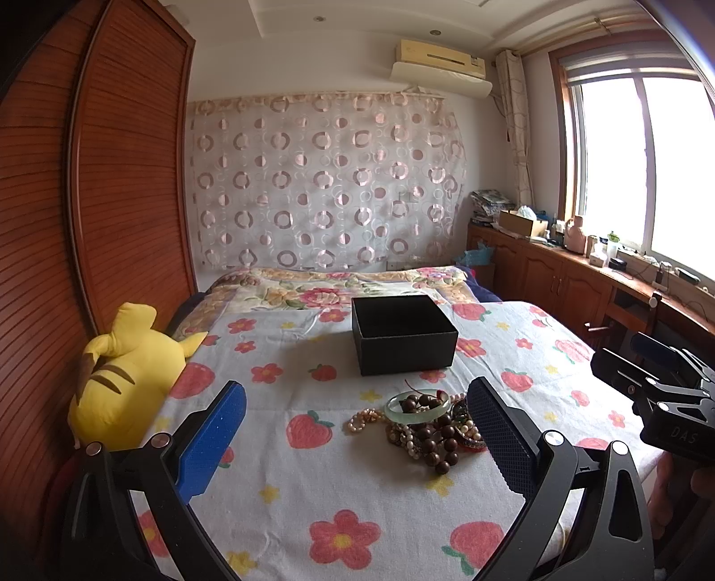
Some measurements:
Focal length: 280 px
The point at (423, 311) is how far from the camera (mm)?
Somewhere near 441 mm.
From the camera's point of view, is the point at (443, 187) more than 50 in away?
yes
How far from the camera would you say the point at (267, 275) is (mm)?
About 1422 mm.
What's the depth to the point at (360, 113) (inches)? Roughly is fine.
Close to 70 in.
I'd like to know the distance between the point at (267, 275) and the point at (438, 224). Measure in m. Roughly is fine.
That's roughly 1.51 m.
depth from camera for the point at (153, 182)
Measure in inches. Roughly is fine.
Depth: 31 in.
